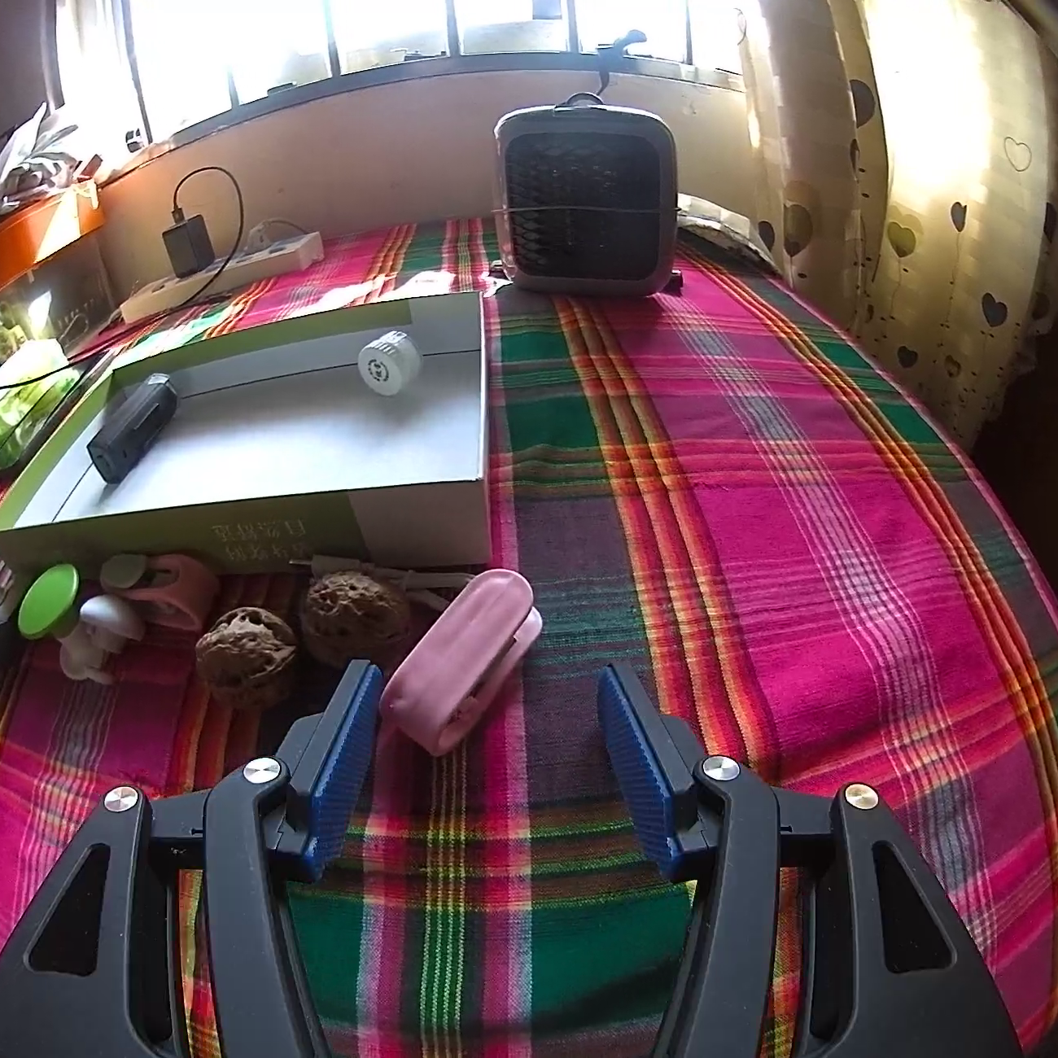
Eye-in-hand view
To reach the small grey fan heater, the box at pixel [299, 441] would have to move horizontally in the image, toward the right.
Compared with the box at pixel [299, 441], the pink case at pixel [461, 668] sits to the right in the photo.
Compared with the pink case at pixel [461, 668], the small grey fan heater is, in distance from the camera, farther.
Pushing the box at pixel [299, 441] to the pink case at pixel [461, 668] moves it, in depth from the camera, closer
